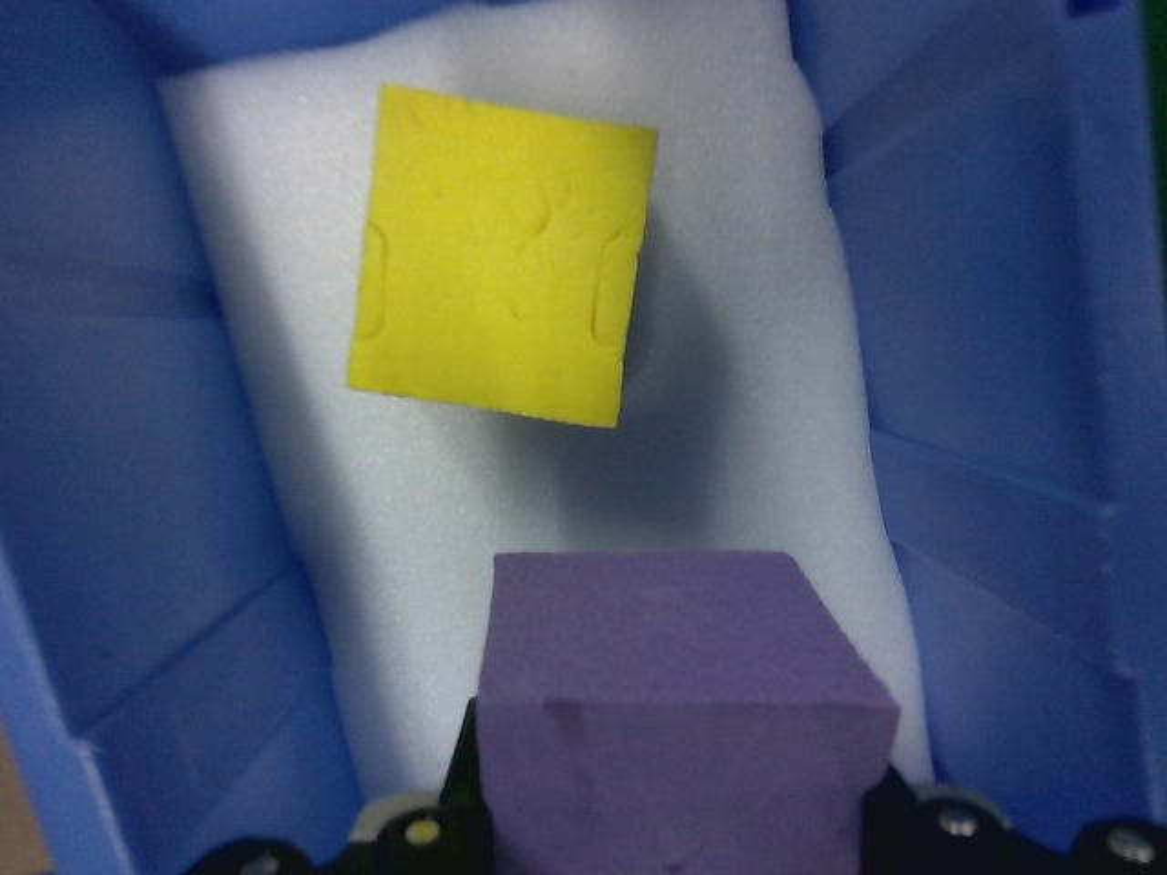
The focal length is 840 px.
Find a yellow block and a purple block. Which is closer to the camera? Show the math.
Yellow block: at (504, 232), depth ≈ 17.5 cm
Purple block: at (682, 719), depth ≈ 11.4 cm
Comparison: 11.4 < 17.5
Answer: purple block
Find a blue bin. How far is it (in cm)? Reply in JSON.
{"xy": [168, 702], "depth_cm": 17.5}
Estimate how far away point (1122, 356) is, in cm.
13.5
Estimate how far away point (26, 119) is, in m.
0.17
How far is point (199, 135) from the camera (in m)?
0.23
